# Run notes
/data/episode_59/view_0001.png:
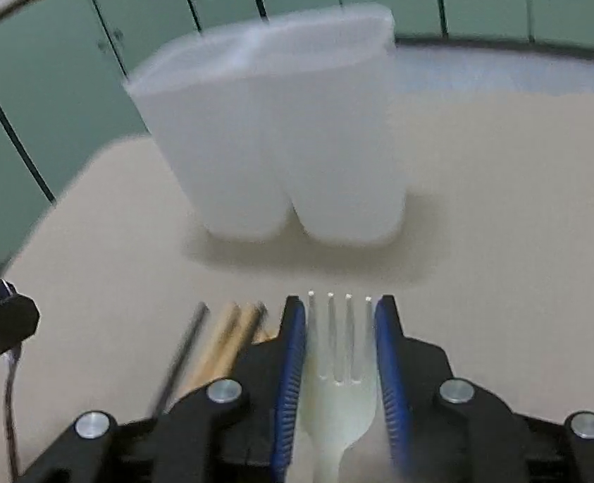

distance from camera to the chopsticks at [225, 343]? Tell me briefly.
Maybe 23.9 cm.

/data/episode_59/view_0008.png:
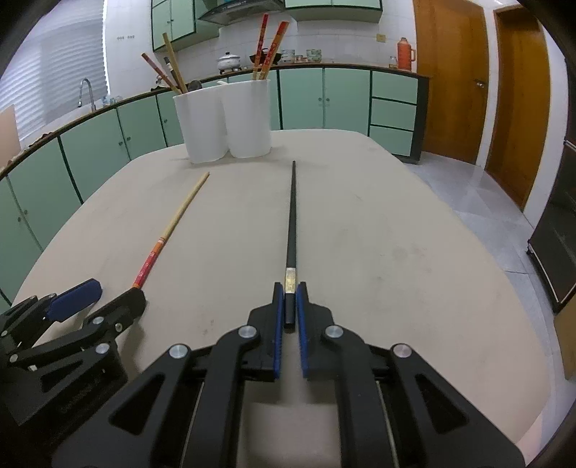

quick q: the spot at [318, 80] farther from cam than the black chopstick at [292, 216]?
Yes

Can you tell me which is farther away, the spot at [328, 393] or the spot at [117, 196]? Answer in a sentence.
It's the spot at [117, 196].

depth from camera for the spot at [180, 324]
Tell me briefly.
About 11.7 cm.

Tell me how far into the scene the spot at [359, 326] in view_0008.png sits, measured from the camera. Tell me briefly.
Roughly 11.2 cm from the viewpoint.

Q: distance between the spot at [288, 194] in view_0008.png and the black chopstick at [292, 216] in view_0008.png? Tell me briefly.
approx 4.6 cm

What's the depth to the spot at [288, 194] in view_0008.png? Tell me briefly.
22.8 cm.

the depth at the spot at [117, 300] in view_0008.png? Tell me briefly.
Roughly 9.9 cm from the viewpoint.

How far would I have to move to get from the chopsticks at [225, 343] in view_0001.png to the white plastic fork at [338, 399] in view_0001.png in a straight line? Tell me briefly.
Best guess: 13.0 cm.

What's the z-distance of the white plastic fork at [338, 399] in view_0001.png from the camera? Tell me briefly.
12.0 cm.

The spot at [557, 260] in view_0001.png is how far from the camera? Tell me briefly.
21.0 cm from the camera.

